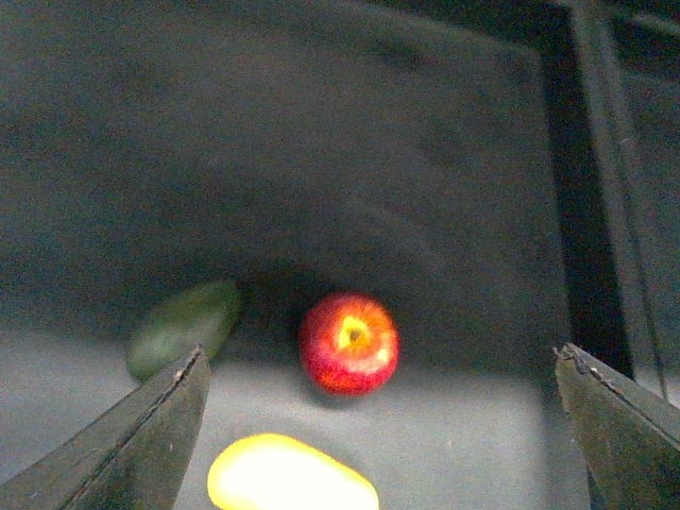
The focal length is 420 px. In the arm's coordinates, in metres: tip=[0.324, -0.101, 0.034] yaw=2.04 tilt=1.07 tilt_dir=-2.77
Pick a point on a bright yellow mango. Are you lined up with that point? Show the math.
Bright yellow mango: pixel (268, 472)
Going straight down, the gripper lands at: (287, 458)
Gap right in the image ~ -0.014 m
Gap up in the image ~ -0.010 m
Image right, in the arm's axes = (cos(yaw), sin(yaw)) = (cos(2.04), sin(2.04)) = (-0.452, 0.892)
Image up, in the arm's axes = (-sin(yaw), cos(yaw)) = (-0.892, -0.452)
Move = gap right * image right + gap up * image up = -0.014 * (-0.452, 0.892) + (-0.010) * (-0.892, -0.452) = (0.015, -0.008) m
Target = tip + move = (0.324, -0.101) + (0.015, -0.008) = (0.339, -0.109) m
Distance to move = sqrt(0.015**2 + (-0.008)**2) = 0.017 m
Lined up (within 0.02 m)? 0.017 < 0.02, so yes
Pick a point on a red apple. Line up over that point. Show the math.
Red apple: pixel (347, 332)
Going straight down, the gripper lands at: (287, 458)
Gap right in the image ~ 0.037 m
Gap up in the image ~ 0.088 m
Image right, in the arm's axes = (cos(yaw), sin(yaw)) = (cos(2.04), sin(2.04)) = (-0.452, 0.892)
Image up, in the arm's axes = (-sin(yaw), cos(yaw)) = (-0.892, -0.452)
Move = gap right * image right + gap up * image up = 0.037 * (-0.452, 0.892) + 0.088 * (-0.892, -0.452) = (-0.095, -0.007) m
Target = tip + move = (0.324, -0.101) + (-0.095, -0.007) = (0.229, -0.108) m
Distance to move = sqrt((-0.095)**2 + (-0.007)**2) = 0.095 m
Lined up already (within 0.02 m)? 0.095 >= 0.02, so no
